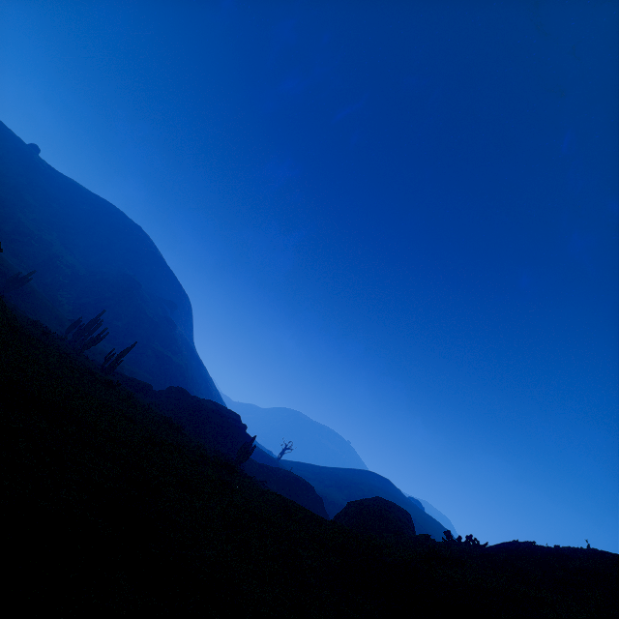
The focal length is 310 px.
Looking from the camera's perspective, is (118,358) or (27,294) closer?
(118,358)

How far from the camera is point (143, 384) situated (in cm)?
3684

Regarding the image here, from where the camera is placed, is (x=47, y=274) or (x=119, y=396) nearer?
(x=119, y=396)

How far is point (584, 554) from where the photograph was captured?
30.3ft

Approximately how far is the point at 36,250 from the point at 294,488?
232ft

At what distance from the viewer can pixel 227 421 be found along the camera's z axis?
39.4m

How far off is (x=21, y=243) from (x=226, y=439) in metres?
61.7

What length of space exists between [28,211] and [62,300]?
1194 inches

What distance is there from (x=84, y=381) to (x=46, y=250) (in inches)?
3039

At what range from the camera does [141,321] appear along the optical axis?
3024 inches

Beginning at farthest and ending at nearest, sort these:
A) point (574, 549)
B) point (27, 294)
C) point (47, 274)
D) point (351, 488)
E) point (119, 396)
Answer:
point (351, 488), point (47, 274), point (27, 294), point (119, 396), point (574, 549)

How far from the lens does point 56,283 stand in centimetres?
6406

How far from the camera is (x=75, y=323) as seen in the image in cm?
3834

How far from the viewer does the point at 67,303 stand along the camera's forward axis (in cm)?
6278

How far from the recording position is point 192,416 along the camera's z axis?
36.9m

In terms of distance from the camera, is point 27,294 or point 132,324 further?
point 132,324

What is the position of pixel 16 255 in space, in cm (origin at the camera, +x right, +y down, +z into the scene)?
(-5610, -1029, 5934)

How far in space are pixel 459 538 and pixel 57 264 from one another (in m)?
85.2

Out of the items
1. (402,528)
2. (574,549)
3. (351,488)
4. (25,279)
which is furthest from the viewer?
(351,488)

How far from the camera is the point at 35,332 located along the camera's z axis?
1883 cm

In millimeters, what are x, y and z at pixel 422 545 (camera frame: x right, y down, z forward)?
(4480, 9363, 12305)

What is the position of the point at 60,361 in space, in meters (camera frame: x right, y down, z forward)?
(-9.87, 2.05, 12.27)

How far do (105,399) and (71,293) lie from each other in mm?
71499
